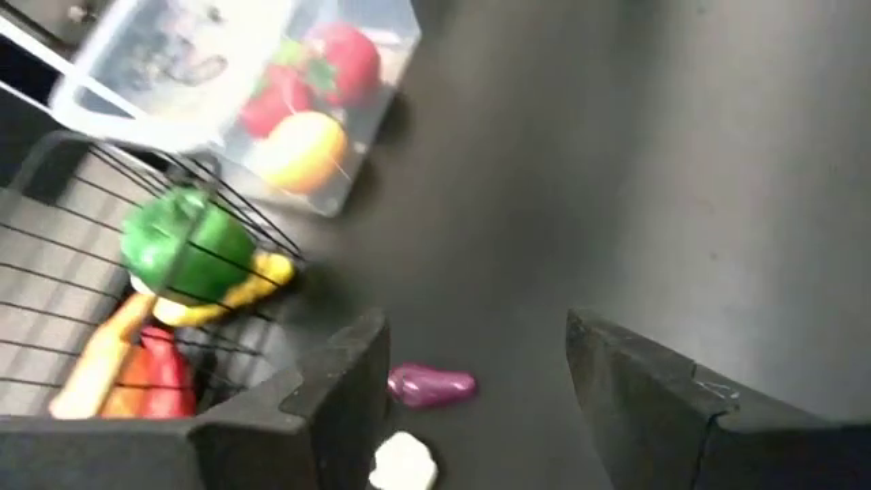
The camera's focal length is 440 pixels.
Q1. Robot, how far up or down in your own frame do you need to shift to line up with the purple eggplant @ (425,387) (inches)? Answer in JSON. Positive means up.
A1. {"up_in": -4.7}

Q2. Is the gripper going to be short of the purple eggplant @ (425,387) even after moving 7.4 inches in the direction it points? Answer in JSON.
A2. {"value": false}

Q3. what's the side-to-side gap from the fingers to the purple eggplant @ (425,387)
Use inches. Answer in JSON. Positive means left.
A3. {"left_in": 0.8}

